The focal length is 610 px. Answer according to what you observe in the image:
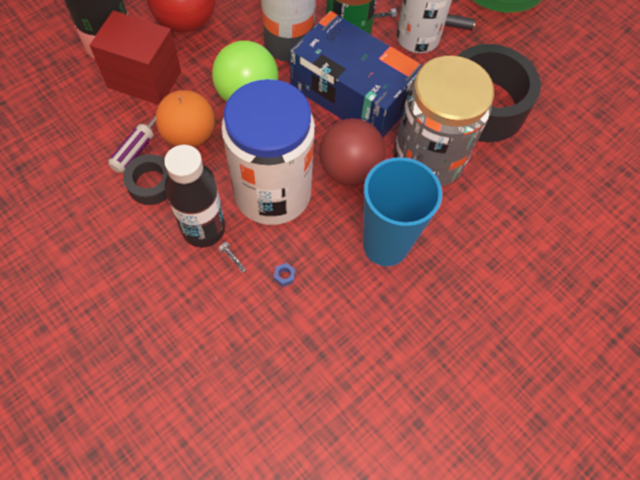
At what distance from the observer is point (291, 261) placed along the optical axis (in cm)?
62.1

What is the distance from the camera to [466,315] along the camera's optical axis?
603 millimetres

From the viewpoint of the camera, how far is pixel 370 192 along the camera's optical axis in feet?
1.839

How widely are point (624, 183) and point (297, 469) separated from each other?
46.2 cm

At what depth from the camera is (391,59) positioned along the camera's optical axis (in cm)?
65.8

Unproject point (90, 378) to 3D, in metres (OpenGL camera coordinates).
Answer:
(-0.210, -0.127, -0.563)

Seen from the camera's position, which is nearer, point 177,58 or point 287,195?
point 287,195

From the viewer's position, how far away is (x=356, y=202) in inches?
25.68

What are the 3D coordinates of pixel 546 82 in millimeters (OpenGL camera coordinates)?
(270, 187, -732)

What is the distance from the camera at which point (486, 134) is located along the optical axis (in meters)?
0.678

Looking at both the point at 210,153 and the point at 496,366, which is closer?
the point at 496,366

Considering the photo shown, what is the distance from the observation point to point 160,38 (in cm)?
64.9

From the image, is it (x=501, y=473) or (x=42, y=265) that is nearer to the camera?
(x=501, y=473)

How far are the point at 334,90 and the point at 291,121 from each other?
156 millimetres

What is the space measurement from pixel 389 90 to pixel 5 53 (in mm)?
452

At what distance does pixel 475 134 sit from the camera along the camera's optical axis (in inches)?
22.96

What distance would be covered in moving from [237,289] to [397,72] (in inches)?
11.12
